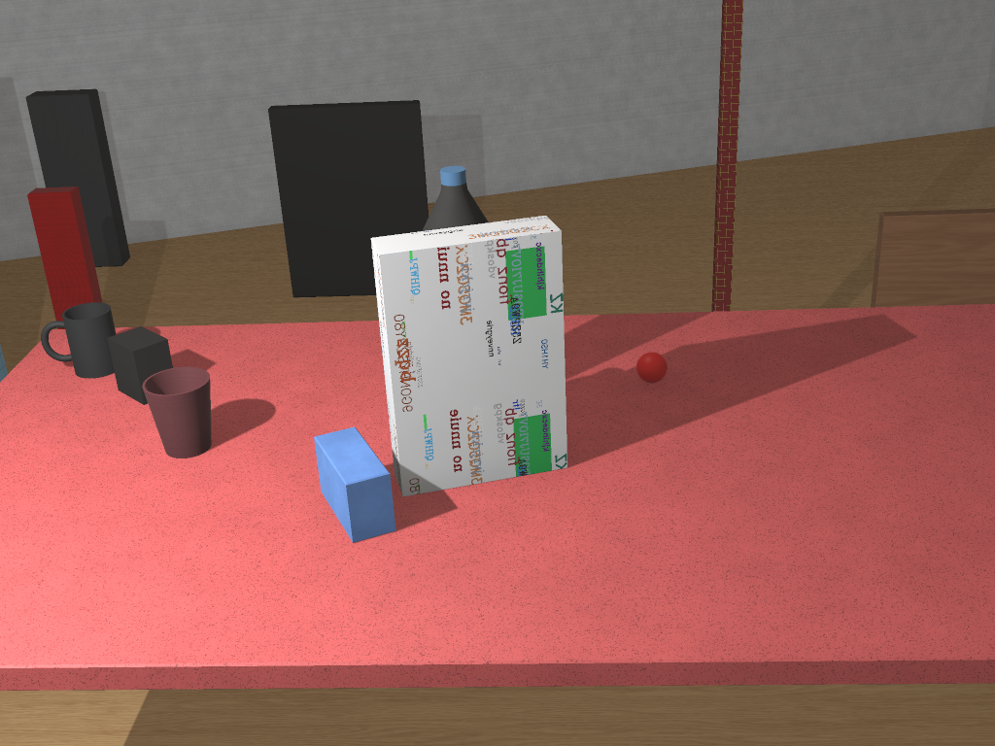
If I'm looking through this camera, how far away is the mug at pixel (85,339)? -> 1.60 m from the camera.
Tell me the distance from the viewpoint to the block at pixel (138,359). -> Roughly 1.52 m from the viewpoint.
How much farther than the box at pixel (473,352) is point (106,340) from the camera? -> My estimate is 0.37 m.
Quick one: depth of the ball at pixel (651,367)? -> About 1.51 m.
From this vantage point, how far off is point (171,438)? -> 1.39 m.
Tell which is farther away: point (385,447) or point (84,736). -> Point (84,736), it's more distant.
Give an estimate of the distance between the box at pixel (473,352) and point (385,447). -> 0.22 m or so.
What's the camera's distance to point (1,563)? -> It's roughly 1.22 m from the lens.
